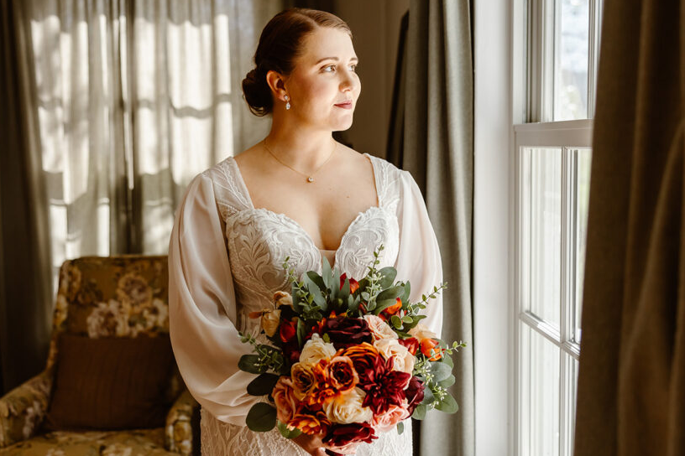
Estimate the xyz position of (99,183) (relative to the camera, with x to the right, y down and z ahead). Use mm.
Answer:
(-1276, -236, 3780)

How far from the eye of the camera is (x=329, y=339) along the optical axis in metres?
1.32

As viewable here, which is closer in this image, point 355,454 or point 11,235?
point 355,454

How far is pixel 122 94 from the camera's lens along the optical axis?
3.79 metres

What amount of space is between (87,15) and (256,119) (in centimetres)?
101

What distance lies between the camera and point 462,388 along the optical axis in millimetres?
2064

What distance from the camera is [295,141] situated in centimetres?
175

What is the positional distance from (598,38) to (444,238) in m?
0.77

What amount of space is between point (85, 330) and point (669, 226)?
3.08 m

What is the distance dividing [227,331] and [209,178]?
0.38m

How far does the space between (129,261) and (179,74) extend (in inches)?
40.4

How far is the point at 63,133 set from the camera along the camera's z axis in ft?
12.4

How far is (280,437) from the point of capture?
1.60 metres

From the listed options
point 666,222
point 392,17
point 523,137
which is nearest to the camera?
point 666,222

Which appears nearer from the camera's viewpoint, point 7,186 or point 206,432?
point 206,432

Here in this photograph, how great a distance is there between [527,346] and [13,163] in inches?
114

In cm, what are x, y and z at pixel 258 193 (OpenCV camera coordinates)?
(-20, -8, 172)

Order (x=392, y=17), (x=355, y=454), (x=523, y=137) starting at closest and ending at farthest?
1. (x=355, y=454)
2. (x=523, y=137)
3. (x=392, y=17)

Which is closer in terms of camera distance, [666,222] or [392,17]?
[666,222]

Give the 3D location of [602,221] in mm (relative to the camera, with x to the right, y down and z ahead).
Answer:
(285, -7, 795)

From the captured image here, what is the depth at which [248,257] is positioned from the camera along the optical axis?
1638 mm

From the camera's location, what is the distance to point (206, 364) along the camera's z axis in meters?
1.61

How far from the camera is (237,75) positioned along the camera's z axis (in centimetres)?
377
